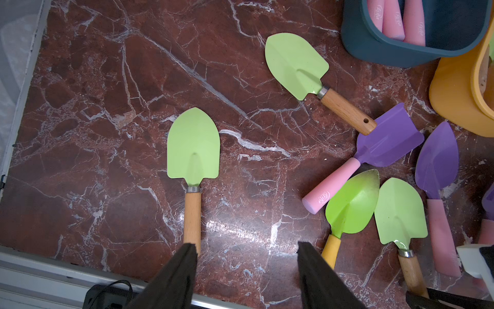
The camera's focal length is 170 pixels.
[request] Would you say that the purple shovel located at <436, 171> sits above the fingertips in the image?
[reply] yes
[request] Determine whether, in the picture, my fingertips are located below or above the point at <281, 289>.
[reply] above
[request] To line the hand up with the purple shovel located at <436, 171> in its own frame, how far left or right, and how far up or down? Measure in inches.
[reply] 12.1 in to the right, 2.4 in down
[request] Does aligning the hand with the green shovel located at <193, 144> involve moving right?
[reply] no
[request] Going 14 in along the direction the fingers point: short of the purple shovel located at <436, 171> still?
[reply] no
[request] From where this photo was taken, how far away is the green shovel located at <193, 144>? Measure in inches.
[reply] 9.9 in
